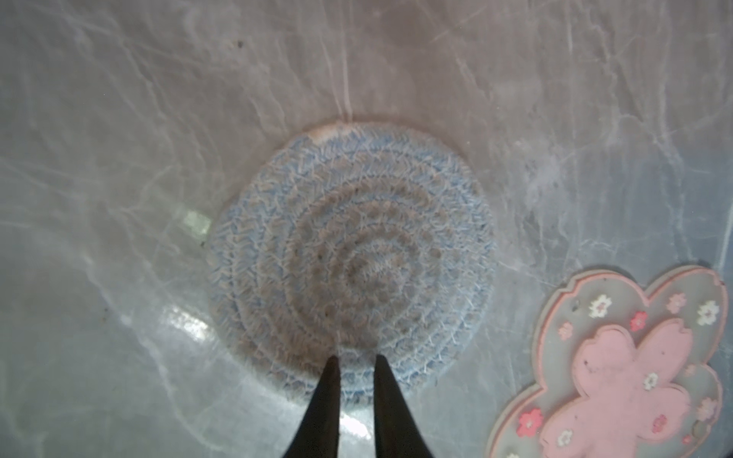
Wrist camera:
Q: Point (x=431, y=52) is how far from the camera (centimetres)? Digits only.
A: 9.1
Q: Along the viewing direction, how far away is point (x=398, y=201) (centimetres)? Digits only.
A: 9.7
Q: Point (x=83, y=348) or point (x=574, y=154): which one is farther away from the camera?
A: point (x=574, y=154)
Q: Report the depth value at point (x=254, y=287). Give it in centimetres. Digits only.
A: 9.2
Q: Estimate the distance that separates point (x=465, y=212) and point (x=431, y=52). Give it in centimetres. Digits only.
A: 5.7
